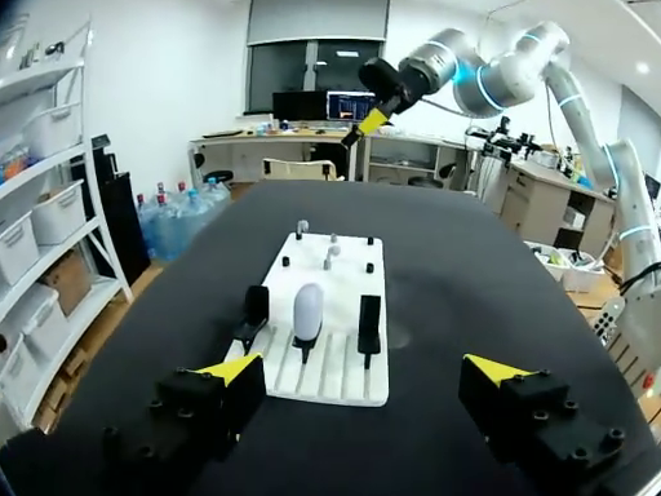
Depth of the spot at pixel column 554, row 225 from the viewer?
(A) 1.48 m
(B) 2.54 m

A

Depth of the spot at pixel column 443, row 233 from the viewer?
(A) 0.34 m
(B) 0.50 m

B

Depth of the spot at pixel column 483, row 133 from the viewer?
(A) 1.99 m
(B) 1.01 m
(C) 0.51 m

A

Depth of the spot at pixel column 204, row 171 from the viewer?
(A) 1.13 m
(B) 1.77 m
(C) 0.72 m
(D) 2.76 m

D

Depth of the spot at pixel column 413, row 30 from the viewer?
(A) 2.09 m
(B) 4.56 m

A

